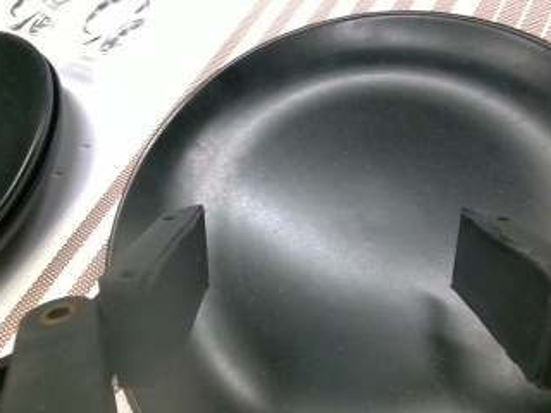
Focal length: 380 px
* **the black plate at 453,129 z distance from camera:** 161 millimeters.
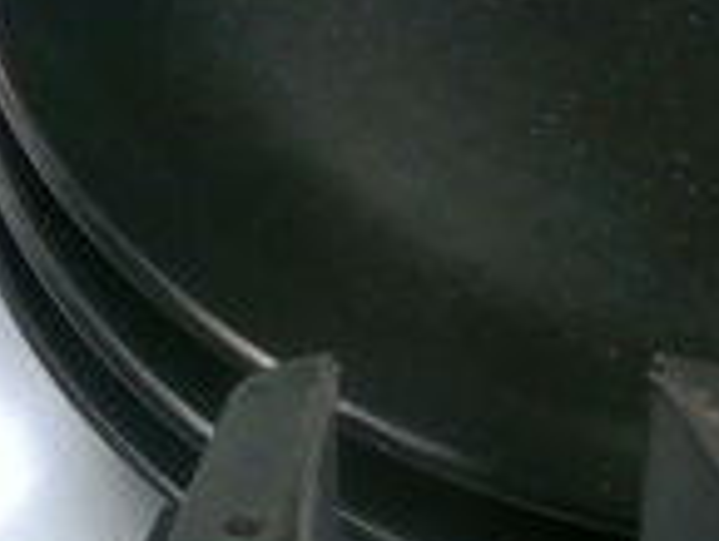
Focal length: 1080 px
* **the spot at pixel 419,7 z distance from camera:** 186 millimeters.
